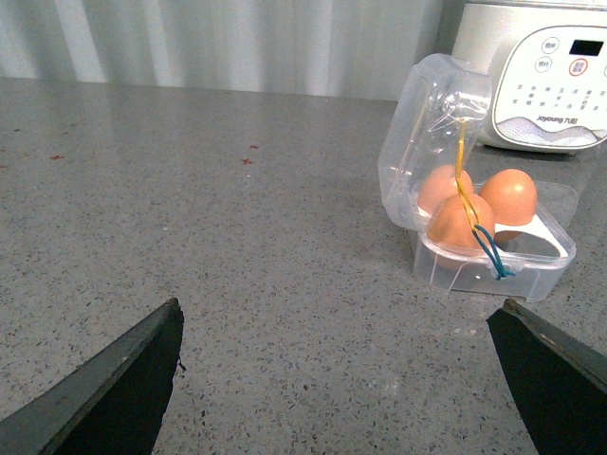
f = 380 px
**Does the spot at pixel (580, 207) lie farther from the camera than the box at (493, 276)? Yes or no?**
yes

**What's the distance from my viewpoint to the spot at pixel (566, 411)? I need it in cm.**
7.7

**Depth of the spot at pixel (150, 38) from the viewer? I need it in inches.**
27.3

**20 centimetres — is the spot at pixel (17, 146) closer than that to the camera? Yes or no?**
no

